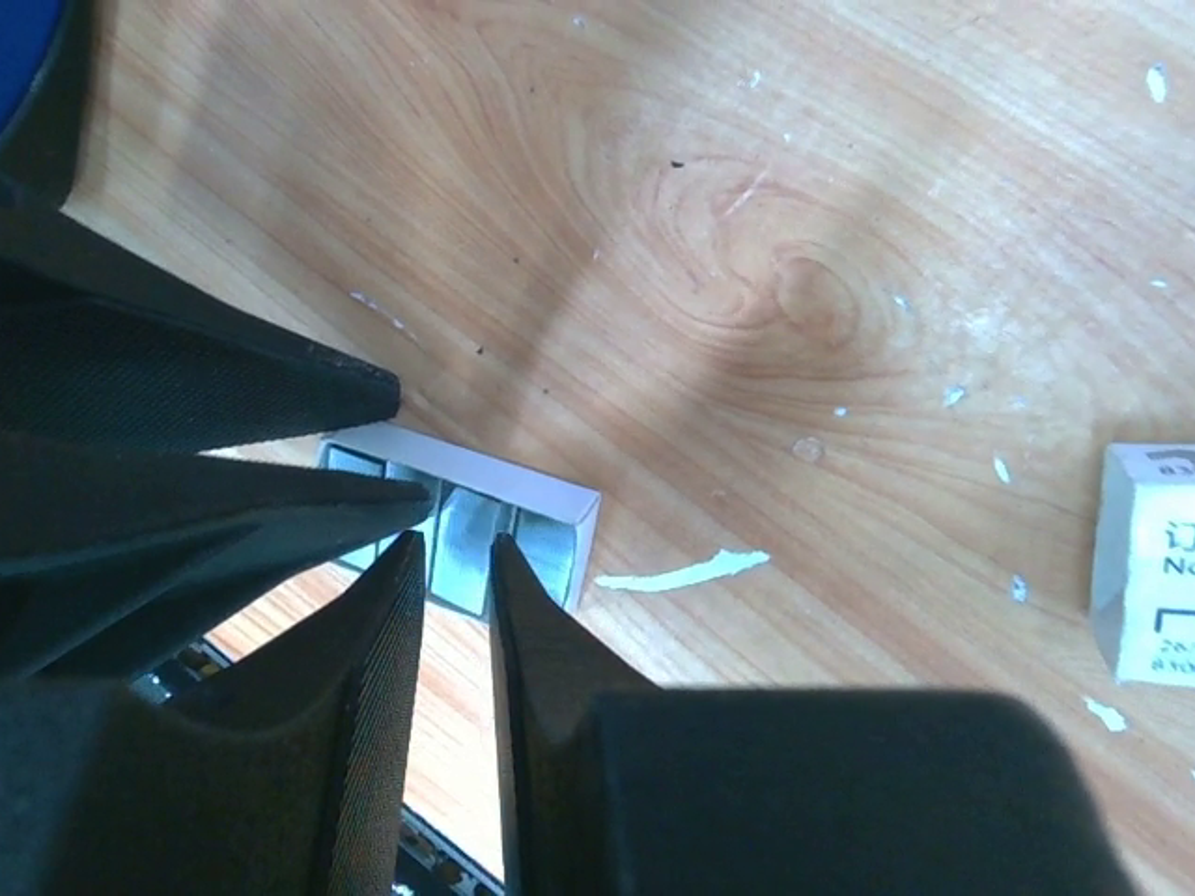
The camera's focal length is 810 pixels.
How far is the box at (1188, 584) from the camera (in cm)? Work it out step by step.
True size: about 3.2 cm
Edges: (1188, 445), (1188, 686)
Apparent size = 686 - 445 = 241 px
Distance from the camera = focal length * true size / apparent size = 810 * 3.2 / 241 = 10.8 cm
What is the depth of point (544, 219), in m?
0.138
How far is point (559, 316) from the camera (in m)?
0.144
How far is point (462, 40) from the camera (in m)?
0.132
